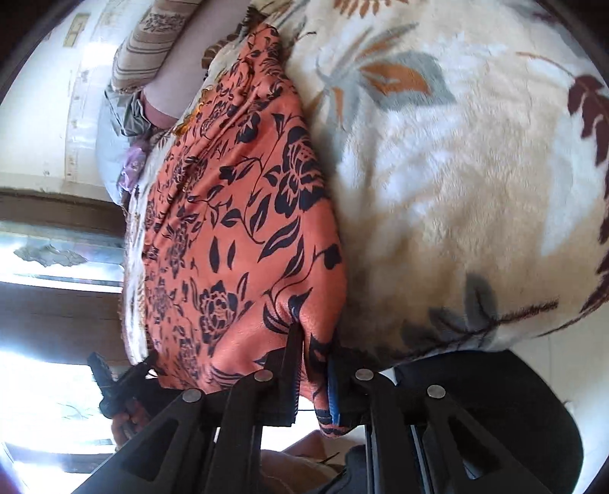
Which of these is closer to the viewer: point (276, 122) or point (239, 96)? point (276, 122)
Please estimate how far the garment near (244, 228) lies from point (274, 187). about 4.3 centimeters
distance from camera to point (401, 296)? about 10.7 centimeters
